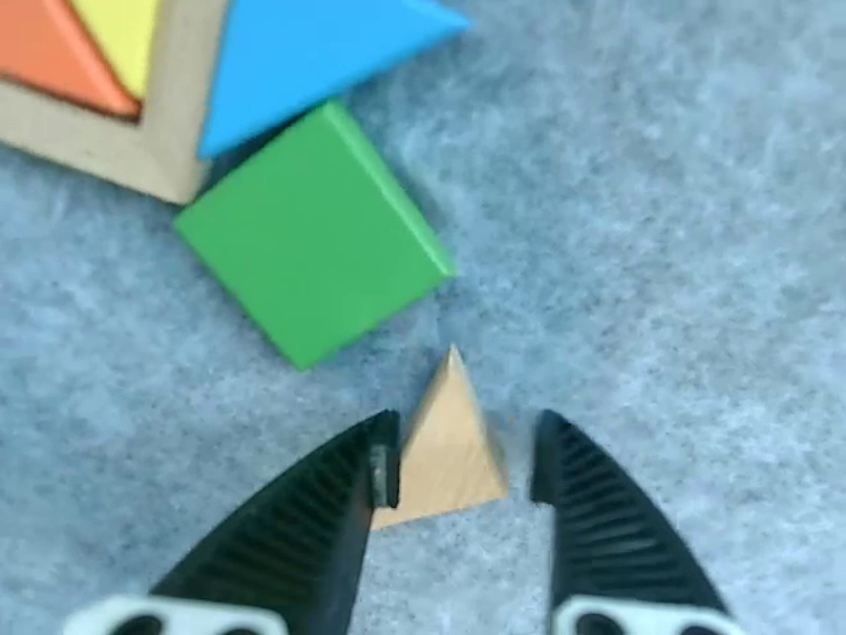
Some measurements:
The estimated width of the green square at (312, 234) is 3.6 centimetres.
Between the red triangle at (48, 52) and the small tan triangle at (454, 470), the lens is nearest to the red triangle.
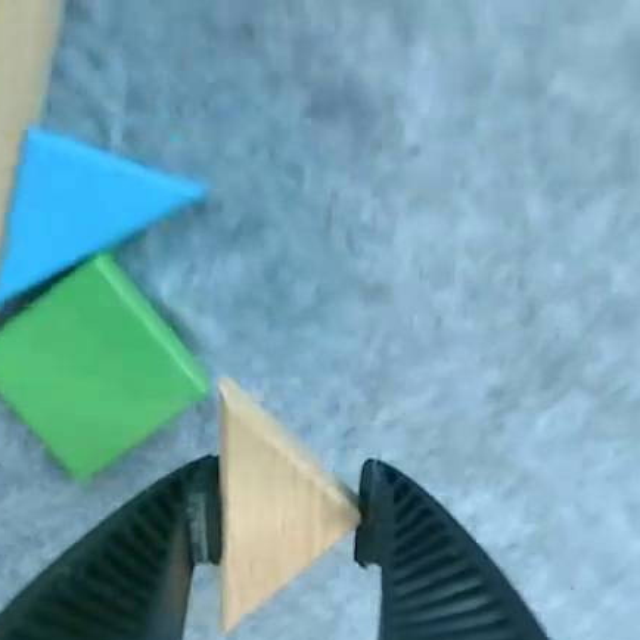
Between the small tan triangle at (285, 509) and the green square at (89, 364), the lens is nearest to the small tan triangle.
